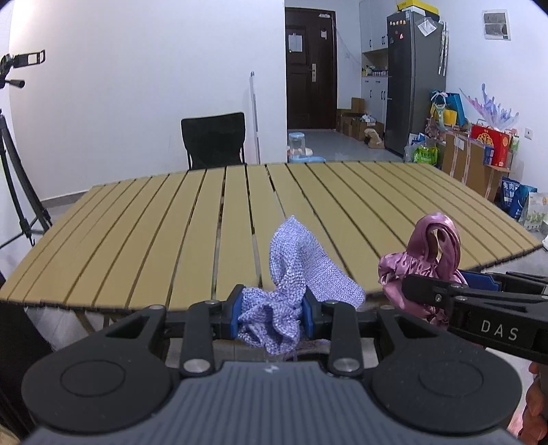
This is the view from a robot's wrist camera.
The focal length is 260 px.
**Question:** depth check: the spot at pixel (x=383, y=57) beyond the spot at pixel (x=145, y=117)? Answer yes or no.
**Answer:** Yes

**Question:** Where along the depth axis is the slatted table at (x=136, y=233), counting from the camera (millimeters)?
**Answer:** 439

**Question:** Which is closer to where the photo was taken from, the spot at pixel (x=423, y=146) or the spot at pixel (x=250, y=209)?
**Answer:** spot at pixel (x=250, y=209)

